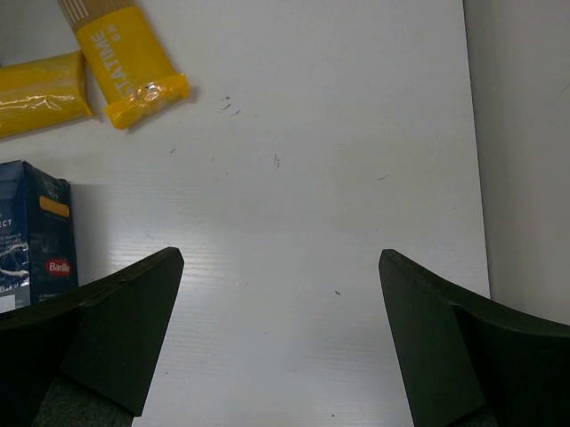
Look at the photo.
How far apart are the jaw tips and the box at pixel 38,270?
About 10.4in from the box at pixel 38,270.
